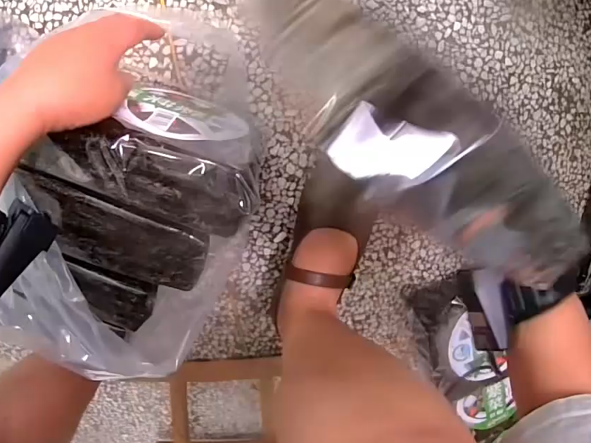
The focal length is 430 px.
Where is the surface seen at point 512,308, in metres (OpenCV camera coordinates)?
(0.177, 0.072, 0.316)

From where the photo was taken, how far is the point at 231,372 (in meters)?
0.628

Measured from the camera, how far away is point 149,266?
1.096 ft

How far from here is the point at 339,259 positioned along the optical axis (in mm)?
512

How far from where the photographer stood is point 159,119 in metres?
0.311

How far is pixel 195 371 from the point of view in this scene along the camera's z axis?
0.585 metres

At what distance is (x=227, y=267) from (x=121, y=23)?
0.358 m

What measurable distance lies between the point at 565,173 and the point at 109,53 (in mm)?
593

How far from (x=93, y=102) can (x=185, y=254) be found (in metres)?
0.142

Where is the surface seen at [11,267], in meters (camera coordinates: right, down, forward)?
(-0.174, 0.031, 0.225)

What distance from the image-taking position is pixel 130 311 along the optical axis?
34.9 cm

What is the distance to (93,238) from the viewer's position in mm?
315

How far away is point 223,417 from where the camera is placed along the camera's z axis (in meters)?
0.712

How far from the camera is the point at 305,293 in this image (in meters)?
0.478

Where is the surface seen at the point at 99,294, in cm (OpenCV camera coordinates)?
(-16.7, 6.5, 34.2)
